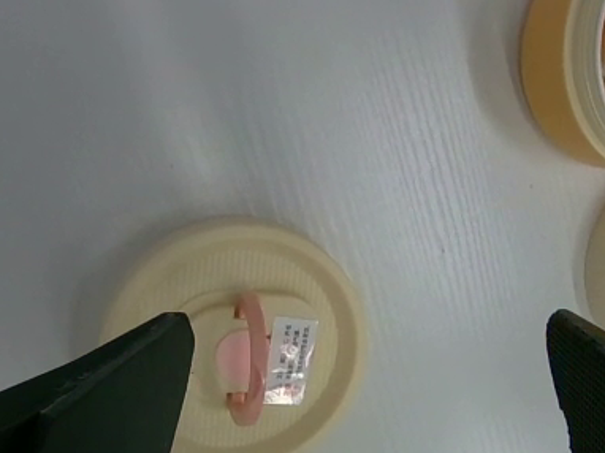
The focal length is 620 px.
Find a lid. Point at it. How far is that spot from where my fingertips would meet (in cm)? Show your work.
Where the fingertips would meet: pixel (363, 328), depth ≈ 14.9 cm
Lid: pixel (244, 277), depth ≈ 26.2 cm
Forward = object depth - fingertip depth = 26.2 - 14.9 = 11.3 cm
Right of the fingertips ≈ -5.0 cm
Down from the fingertips ≈ -0.7 cm
Straight-line distance = sqrt(forward^2 + right^2 + down^2) = sqrt(11.3^2 + (-5.0)^2 + (-0.7)^2) = 12.4 cm
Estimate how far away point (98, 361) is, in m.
0.11
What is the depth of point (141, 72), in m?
0.24
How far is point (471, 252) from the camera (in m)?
0.31
